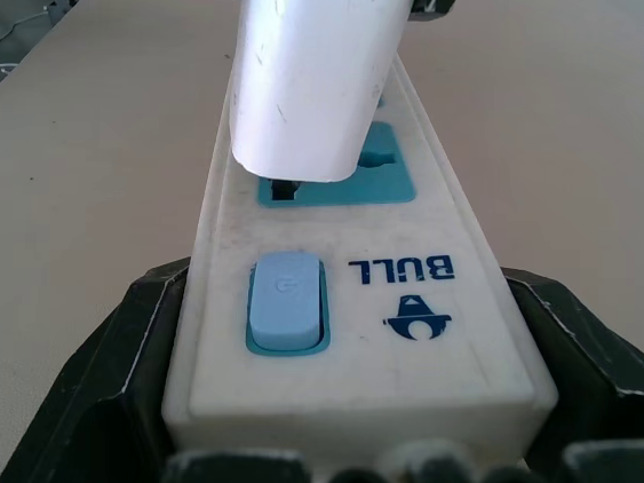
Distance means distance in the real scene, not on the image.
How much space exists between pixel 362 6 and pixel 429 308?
0.05m

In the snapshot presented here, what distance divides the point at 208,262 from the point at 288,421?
0.03 m

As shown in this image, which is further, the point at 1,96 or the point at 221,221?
the point at 1,96

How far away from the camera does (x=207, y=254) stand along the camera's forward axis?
0.264 feet

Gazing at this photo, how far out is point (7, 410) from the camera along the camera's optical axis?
0.10m

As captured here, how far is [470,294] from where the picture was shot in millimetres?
75

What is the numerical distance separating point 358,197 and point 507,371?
0.04 meters

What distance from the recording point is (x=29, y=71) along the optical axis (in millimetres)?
226

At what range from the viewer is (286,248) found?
0.264 feet

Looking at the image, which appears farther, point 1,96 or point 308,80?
point 1,96

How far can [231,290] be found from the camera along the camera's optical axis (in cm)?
7.5

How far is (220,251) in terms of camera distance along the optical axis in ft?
0.26

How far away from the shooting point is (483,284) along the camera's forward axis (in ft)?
0.25

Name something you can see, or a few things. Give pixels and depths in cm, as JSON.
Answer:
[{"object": "power strip", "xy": [380, 301], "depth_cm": 7.5}]

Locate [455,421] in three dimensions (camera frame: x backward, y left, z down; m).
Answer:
(-0.066, -0.019, 0.026)

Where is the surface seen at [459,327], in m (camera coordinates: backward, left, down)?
(-0.071, -0.021, 0.013)

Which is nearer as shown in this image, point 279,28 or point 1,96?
point 279,28

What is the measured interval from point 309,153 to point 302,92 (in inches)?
0.45
